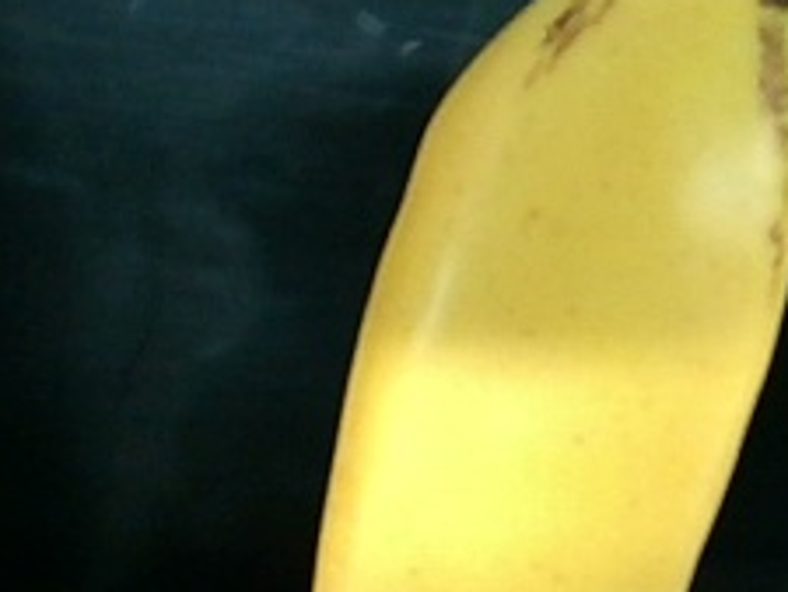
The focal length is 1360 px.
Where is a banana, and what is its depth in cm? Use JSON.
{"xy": [548, 565], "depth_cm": 11.7}
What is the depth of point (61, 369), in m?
0.291
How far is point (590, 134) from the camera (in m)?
0.107
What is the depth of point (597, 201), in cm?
10.8
